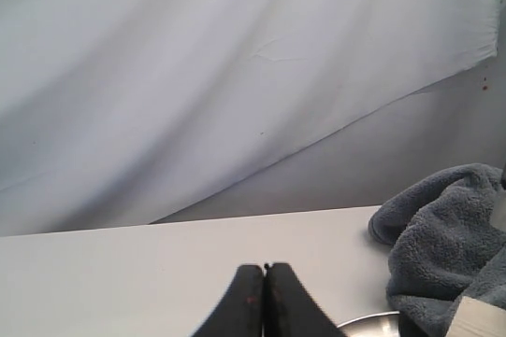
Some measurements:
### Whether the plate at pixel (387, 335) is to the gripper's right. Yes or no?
yes

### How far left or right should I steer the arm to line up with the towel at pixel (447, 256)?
5.4in to the right

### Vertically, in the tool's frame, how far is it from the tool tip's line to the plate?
5.9in down

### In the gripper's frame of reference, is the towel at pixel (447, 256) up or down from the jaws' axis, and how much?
3.6in down

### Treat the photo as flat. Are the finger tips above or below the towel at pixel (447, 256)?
below

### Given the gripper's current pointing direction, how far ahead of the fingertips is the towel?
8.1in

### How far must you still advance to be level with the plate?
7.3in

